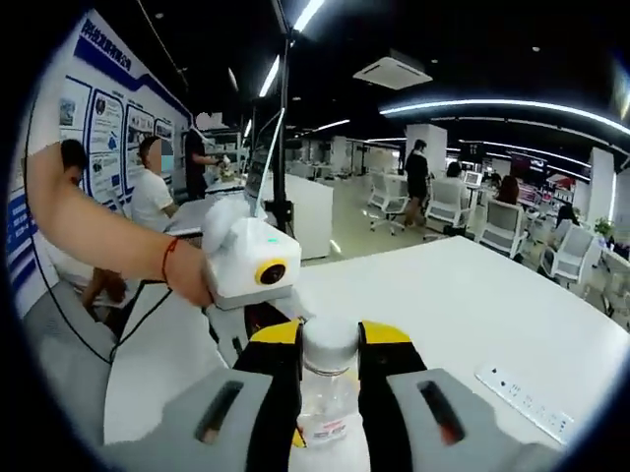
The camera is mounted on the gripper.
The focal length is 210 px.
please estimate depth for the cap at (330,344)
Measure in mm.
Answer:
The depth is 95 millimetres.
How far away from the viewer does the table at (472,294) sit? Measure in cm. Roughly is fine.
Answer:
Maybe 41 centimetres.
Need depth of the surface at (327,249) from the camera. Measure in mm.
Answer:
Its depth is about 2244 millimetres.
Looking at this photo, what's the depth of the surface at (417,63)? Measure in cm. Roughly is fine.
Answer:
Close to 209 centimetres.
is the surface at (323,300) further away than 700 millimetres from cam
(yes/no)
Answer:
no
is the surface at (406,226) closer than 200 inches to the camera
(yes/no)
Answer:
yes
